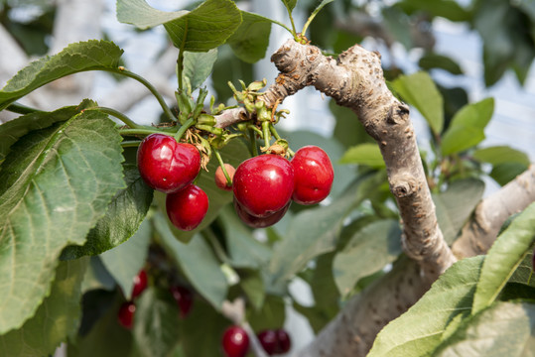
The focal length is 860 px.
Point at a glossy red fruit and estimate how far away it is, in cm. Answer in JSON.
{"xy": [264, 184], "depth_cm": 29.2}
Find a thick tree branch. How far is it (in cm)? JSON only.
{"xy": [380, 125], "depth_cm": 31.3}
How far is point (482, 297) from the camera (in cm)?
26.3
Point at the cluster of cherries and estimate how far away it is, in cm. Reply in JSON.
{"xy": [246, 181], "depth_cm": 29.6}
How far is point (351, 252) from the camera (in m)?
0.467
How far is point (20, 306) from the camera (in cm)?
25.2
